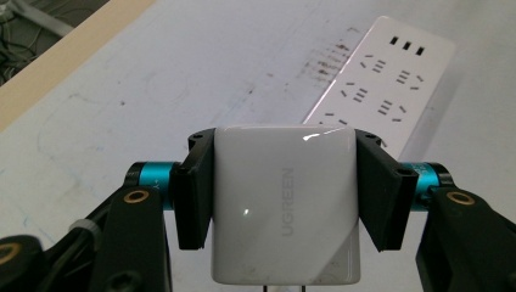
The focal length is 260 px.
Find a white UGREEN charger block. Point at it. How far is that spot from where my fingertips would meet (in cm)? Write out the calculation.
Where the fingertips would meet: pixel (282, 161), depth ≈ 11.2 cm
White UGREEN charger block: pixel (285, 209), depth ≈ 9.2 cm
Ahead = object depth - fingertip depth = 9.2 - 11.2 = -2.0 cm
Right of the fingertips ≈ -0.1 cm
Down from the fingertips ≈ 1.6 cm
Straight-line distance = √(ahead² + right² + down²) = √((-2.0)² + (-0.1)² + 1.6²) = 2.6 cm
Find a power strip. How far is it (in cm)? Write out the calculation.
Position in the image: (376, 95)
Edges: (344, 65), (424, 107)
Size in pixels = √((424 - 344)² + (107 - 65)²) = 90 px
True size ≈ 8.4 cm
Depth = focal length · true size / size in pixels = 260 · 8.4 / 90 = 24.3 cm
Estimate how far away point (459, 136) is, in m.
0.257
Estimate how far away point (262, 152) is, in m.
0.096
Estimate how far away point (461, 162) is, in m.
0.246
